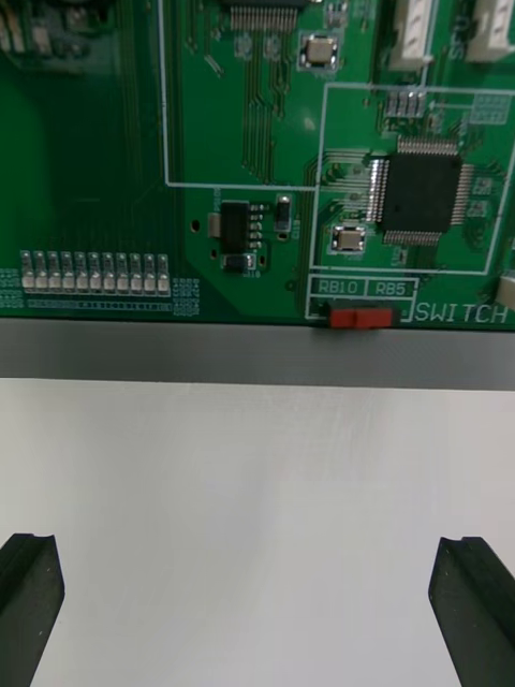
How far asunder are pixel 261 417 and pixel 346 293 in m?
0.171

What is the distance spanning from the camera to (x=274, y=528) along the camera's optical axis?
0.254 metres

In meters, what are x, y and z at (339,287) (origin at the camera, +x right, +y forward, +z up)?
(0.013, 0.063, 0.009)

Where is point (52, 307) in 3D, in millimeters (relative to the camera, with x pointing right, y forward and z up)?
(-30, 64, 6)

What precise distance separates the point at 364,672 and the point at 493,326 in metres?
0.323

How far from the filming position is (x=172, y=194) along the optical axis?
5.7 cm

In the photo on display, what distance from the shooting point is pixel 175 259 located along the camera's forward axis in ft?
0.200

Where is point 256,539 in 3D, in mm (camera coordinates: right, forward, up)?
(3, 258, -120)

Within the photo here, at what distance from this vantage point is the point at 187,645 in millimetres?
290

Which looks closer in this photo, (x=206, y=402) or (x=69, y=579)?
(x=206, y=402)

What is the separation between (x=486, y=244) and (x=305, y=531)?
9.11 inches

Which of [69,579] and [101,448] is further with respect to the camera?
[69,579]

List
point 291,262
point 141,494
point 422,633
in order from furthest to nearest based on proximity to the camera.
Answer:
point 422,633 > point 141,494 > point 291,262

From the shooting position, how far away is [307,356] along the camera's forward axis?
0.067 meters

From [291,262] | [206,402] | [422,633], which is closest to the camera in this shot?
[291,262]

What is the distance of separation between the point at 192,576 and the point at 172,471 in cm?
8.2

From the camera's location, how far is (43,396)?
224 mm

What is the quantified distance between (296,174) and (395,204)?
1.4 centimetres

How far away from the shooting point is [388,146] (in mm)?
55

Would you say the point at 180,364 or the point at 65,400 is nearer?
the point at 180,364

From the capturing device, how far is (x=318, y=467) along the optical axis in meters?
0.239

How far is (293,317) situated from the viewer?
6.5 cm
